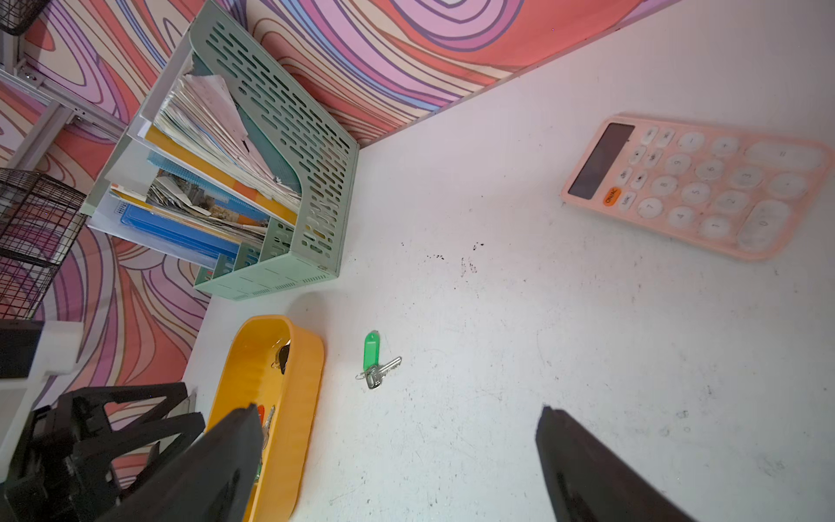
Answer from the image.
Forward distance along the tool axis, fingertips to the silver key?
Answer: roughly 19.8 cm
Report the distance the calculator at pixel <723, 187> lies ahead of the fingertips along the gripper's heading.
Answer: roughly 15.2 cm
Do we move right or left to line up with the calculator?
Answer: right
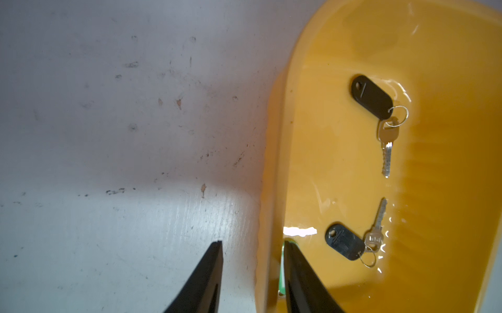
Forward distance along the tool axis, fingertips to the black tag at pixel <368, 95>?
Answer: roughly 8.6 cm
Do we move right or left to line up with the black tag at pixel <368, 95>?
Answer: right
